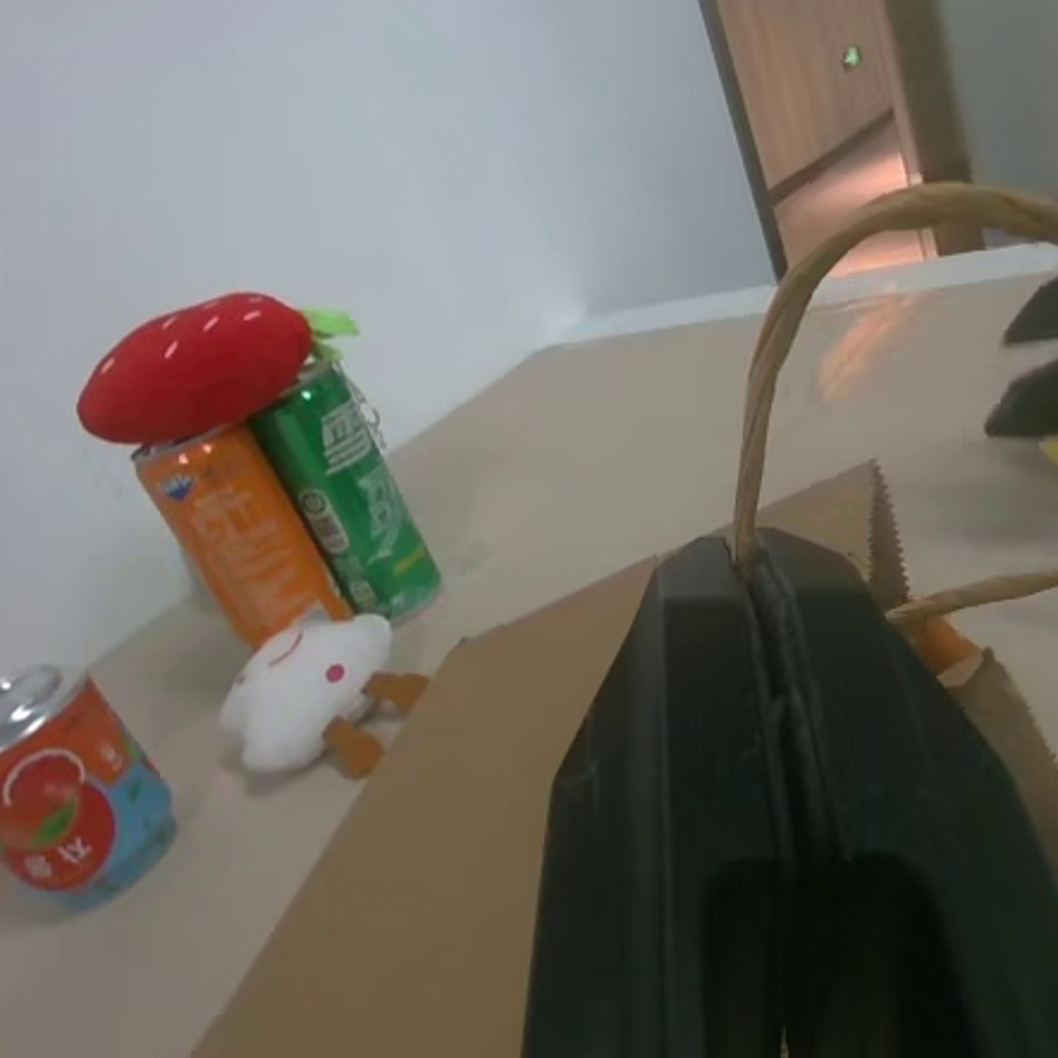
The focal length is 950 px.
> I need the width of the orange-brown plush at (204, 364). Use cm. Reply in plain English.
The orange-brown plush at (204, 364) is roughly 5.9 cm across.
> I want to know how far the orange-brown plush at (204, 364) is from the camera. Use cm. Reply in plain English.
The depth of the orange-brown plush at (204, 364) is 44.9 cm.
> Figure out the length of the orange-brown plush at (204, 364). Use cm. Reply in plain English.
Measured along its longest side, the orange-brown plush at (204, 364) is about 11.3 cm.
